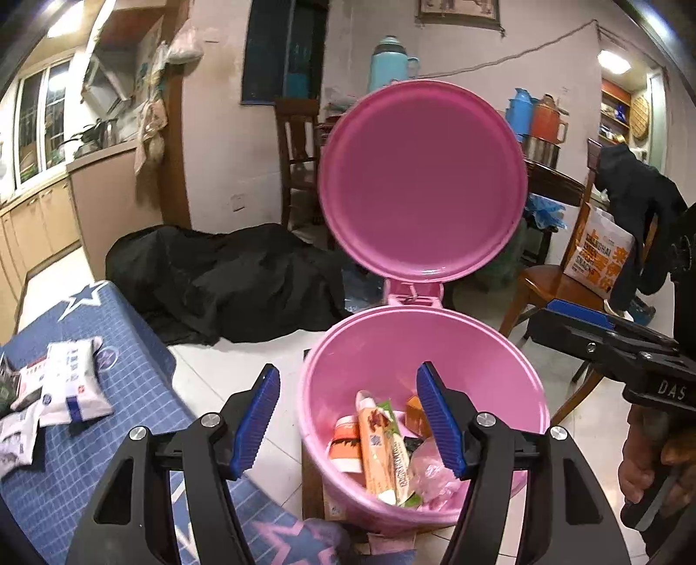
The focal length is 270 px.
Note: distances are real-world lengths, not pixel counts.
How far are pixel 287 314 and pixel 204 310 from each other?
32.0 cm

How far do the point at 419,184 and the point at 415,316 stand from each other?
140 millimetres

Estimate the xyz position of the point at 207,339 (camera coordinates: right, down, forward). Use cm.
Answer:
(-52.2, 16.6, 89.1)

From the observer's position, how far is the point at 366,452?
255 mm

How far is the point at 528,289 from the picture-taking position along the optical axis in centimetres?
65.1

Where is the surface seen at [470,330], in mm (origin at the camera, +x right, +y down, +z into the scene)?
(134, 39, 271)

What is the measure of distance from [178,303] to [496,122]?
1111 millimetres

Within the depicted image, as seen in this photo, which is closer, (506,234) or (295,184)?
(506,234)

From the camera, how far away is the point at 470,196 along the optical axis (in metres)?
0.26

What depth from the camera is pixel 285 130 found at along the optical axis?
1348mm

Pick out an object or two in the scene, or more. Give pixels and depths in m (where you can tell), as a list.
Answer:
- orange wrapper [379,452]: 0.254 m
- blue star-patterned cloth [109,339]
- pink bin [500,374]: 0.243 m

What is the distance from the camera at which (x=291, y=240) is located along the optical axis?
1.31 m

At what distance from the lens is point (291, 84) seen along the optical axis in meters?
1.36

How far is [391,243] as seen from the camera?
0.29 metres

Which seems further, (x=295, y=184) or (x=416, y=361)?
(x=295, y=184)

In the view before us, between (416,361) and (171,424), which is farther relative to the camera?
(416,361)

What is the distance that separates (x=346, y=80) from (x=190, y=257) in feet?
5.39

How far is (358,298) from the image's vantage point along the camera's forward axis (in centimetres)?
114.9
